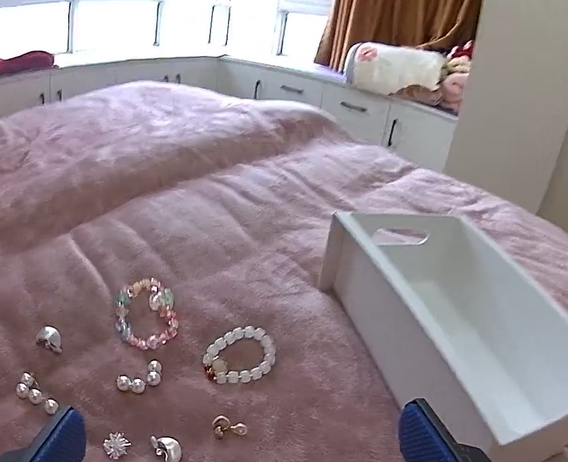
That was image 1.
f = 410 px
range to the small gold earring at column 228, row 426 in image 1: 29.0 centimetres
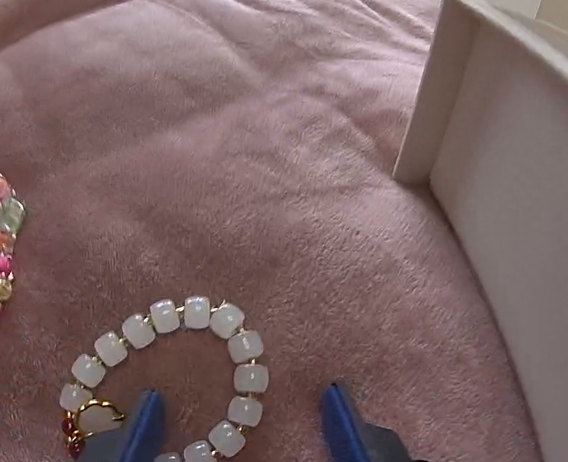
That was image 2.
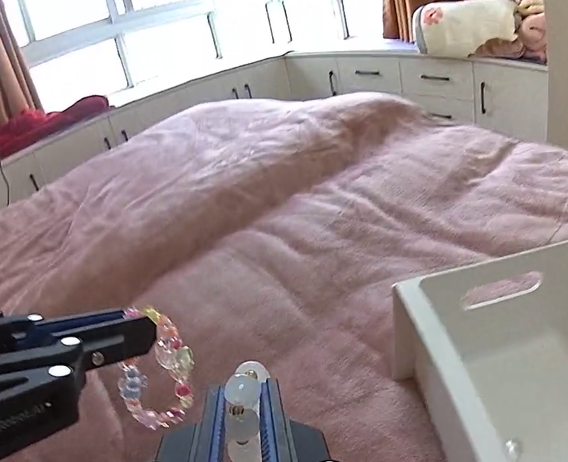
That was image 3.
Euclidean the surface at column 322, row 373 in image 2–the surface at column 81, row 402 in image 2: 7.6 centimetres
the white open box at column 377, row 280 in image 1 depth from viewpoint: 35.9 centimetres
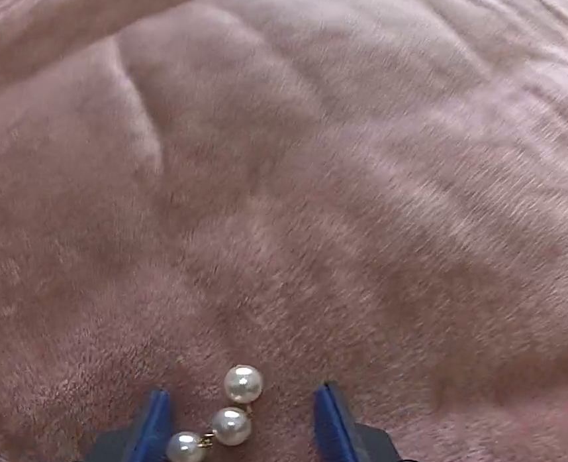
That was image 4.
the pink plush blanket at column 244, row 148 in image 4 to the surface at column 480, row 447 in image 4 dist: 13.9 centimetres
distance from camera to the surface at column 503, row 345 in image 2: 13.8 centimetres
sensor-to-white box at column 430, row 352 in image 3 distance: 21.2 centimetres
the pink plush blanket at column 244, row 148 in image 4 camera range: 16.3 centimetres
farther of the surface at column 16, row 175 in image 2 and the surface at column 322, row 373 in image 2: the surface at column 16, row 175 in image 2
